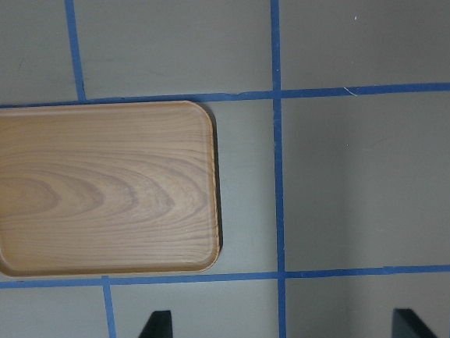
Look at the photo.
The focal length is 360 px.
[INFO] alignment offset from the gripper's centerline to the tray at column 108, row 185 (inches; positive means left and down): 8.0, -1.0
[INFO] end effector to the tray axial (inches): 12.4
